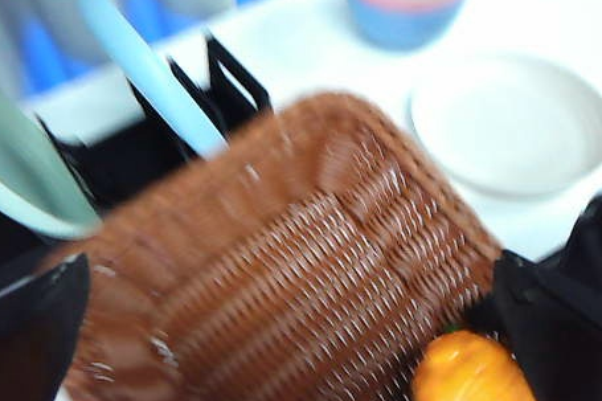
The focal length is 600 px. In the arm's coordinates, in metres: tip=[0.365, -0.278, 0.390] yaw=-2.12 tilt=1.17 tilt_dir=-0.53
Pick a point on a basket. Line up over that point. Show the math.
Basket: at (274, 289)
Going straight down, the gripper lands: below the image
Offset right in the image ≈ -0.025 m
Offset up in the image ≈ 0.154 m
Image right, in the arm's axes = (cos(yaw), sin(yaw)) = (cos(-2.12), sin(-2.12)) = (-0.522, -0.853)
Image up, in the arm's axes = (-sin(yaw), cos(yaw)) = (0.853, -0.522)
Move = offset right × image right + offset up × image up = -0.025 × (-0.522, -0.853) + 0.154 × (0.853, -0.522) = (0.144, -0.059) m
New position = tip + move = (0.365, -0.278) + (0.144, -0.059) = (0.509, -0.337) m
Length of the move = √(0.144² + (-0.059)²) = 0.156 m
Already lined up (within 0.02 m)? 0.156 ≥ 0.02, so no
